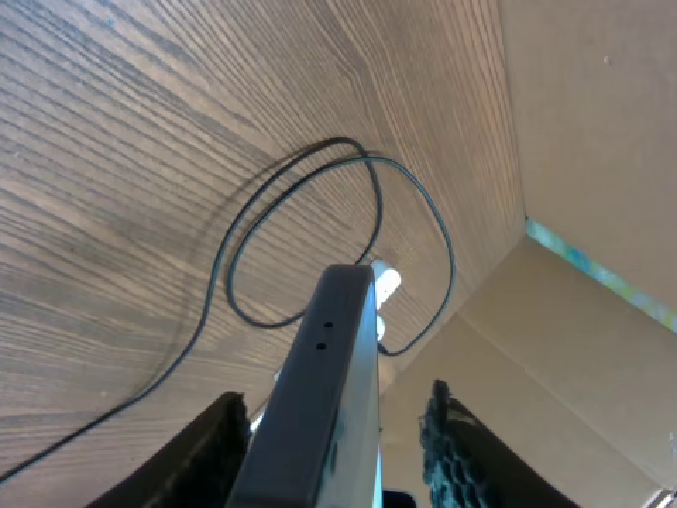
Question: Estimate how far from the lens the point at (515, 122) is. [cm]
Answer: It's about 61.1 centimeters away.

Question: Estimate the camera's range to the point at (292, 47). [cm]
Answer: It's about 32.5 centimeters away.

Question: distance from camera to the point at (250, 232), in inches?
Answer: I'd say 15.8 inches.

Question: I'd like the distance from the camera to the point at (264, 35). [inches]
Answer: Maybe 12.1 inches.

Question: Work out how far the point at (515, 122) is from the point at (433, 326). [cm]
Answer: Around 43.1 centimeters, point to point.

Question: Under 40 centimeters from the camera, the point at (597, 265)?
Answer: no

